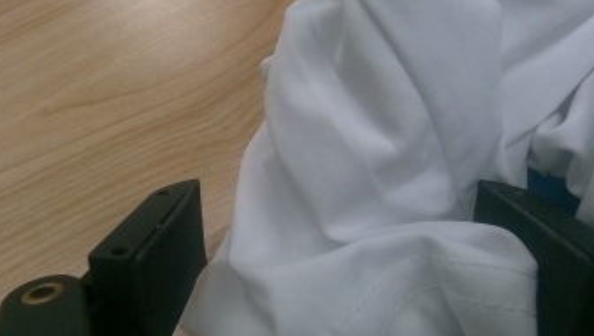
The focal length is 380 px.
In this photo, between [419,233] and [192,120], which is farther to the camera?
[192,120]

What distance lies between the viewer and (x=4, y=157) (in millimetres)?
127

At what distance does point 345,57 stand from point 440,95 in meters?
0.02

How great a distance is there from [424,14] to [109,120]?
106 mm

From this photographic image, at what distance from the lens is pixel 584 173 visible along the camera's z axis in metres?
0.09

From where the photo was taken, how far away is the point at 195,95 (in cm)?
13.8

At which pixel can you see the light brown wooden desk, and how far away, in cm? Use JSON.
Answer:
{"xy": [64, 85], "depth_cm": 14.0}

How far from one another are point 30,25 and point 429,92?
155mm

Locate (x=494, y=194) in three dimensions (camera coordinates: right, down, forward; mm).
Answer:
(44, 6, 84)

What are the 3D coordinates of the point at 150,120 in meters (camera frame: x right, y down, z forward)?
(-0.051, -0.016, 0.133)

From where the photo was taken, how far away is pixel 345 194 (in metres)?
0.08

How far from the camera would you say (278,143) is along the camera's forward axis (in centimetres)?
8.7

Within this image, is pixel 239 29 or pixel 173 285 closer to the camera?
pixel 173 285

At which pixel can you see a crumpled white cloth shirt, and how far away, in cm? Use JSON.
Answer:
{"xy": [398, 171], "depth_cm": 8.5}

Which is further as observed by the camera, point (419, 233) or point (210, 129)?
point (210, 129)

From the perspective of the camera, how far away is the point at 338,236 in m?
0.08

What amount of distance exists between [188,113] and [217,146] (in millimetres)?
17

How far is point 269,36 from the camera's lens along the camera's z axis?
5.87 inches

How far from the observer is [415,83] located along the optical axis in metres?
0.08
